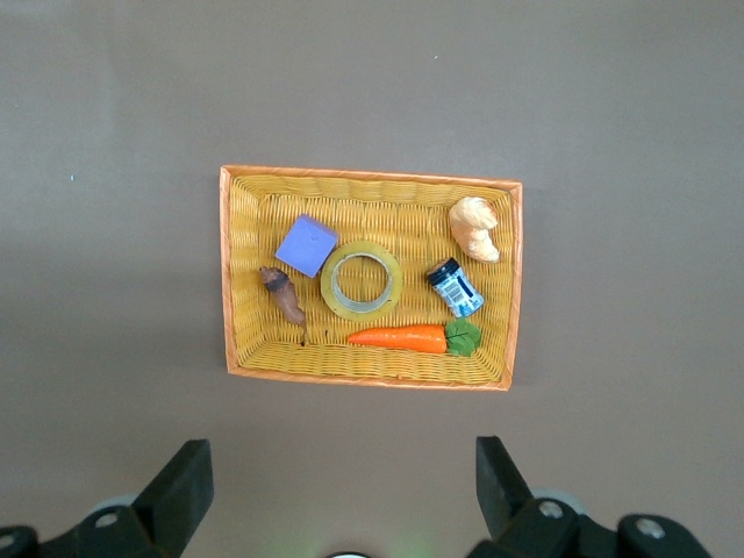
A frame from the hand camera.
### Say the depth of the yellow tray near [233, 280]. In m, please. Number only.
0.600

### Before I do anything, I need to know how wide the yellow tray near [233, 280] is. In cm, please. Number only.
39.8

